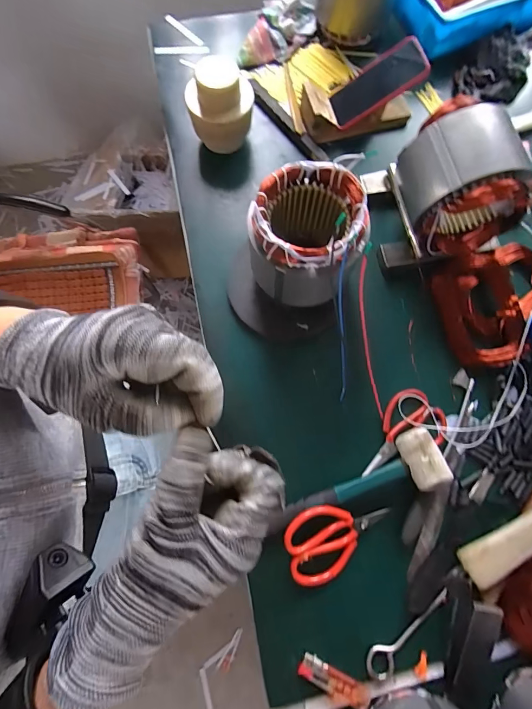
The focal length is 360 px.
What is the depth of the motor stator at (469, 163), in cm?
51.1
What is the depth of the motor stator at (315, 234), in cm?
50.0
